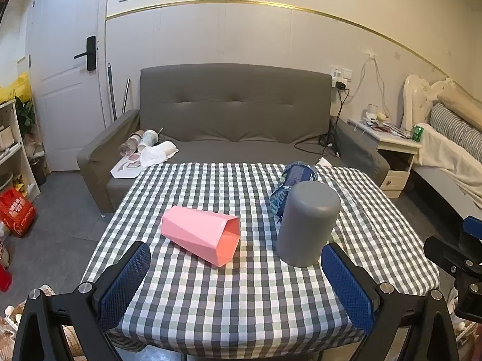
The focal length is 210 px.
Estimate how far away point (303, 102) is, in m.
1.114
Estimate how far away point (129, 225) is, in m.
0.311
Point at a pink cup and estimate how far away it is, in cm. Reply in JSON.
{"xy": [201, 235], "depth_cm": 23.6}
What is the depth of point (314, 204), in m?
0.219
